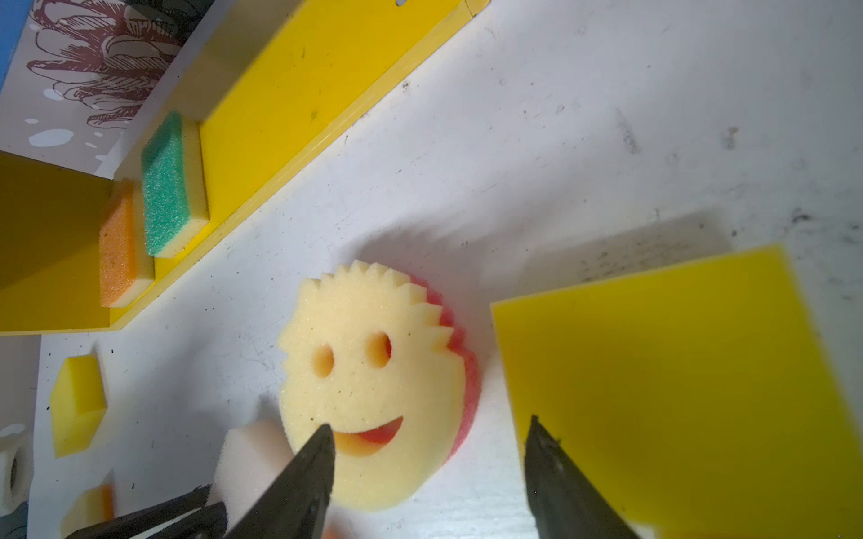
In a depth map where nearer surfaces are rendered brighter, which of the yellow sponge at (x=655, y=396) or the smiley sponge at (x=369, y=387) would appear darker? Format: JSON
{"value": "the smiley sponge"}

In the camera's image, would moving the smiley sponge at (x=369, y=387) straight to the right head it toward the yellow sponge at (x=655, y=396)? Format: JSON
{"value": "yes"}

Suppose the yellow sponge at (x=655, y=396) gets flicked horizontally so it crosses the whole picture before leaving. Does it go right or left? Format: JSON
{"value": "left"}

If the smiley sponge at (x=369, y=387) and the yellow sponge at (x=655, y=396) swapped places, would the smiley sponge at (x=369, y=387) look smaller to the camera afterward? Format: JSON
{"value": "no"}

